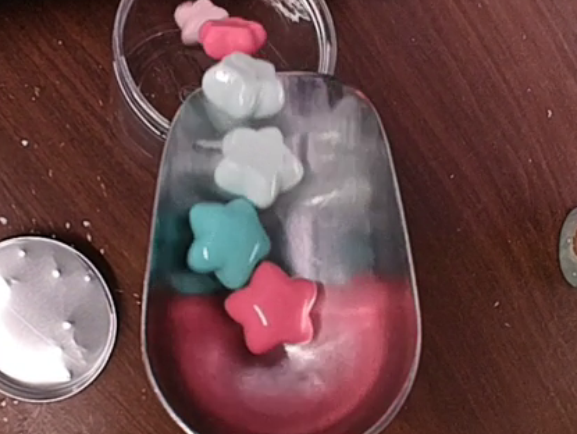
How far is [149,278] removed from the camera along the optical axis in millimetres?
98

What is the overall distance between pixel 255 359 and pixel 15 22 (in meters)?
0.227

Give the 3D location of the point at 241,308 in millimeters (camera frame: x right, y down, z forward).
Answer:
(-11, 20, 104)

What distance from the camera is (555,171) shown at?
0.365 meters

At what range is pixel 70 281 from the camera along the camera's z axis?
22.3 centimetres

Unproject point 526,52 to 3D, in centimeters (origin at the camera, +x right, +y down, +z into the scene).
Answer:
(20.5, -14.2, 35.5)

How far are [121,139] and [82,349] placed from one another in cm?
11.3

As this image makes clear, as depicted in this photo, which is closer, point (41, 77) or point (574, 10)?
point (41, 77)

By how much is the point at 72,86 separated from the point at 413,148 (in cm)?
21.4

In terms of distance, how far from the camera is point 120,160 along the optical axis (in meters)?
0.237

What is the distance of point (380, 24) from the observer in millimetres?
297

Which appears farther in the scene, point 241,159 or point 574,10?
point 574,10

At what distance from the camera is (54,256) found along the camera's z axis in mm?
220

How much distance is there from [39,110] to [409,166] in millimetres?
228

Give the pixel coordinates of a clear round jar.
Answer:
[145, 52]

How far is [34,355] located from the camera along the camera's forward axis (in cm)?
21.6

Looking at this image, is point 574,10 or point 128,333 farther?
point 574,10

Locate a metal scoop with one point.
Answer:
(298, 386)

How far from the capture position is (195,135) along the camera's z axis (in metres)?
0.117
